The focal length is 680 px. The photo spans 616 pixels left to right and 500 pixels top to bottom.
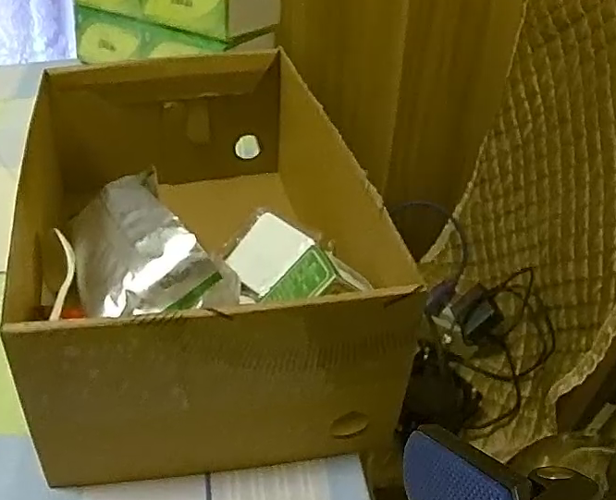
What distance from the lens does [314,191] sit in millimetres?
555

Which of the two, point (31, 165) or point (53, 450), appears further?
point (31, 165)

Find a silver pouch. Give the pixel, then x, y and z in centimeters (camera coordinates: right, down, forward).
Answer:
(135, 263), at (-9.7, 0.8, 38.4)

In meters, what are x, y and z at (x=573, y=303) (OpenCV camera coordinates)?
(0.332, 0.063, 0.814)

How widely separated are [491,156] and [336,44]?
0.922 ft

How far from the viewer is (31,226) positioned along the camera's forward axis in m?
0.412

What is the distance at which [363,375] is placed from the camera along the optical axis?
1.225ft

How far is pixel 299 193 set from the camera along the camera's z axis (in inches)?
23.79

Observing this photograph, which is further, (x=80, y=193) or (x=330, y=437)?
(x=80, y=193)

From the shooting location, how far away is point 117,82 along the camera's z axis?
57.3cm

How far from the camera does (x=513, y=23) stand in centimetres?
101.8

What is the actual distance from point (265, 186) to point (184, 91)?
0.403 feet

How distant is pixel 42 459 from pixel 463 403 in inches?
26.00

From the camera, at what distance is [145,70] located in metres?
0.575

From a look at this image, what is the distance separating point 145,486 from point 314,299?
0.160 metres

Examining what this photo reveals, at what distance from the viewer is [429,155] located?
1.140 meters

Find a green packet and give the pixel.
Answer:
(292, 263)

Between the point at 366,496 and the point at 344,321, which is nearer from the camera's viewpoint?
the point at 344,321

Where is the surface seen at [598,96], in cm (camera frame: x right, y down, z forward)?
(35.7, -18.2, 77.5)
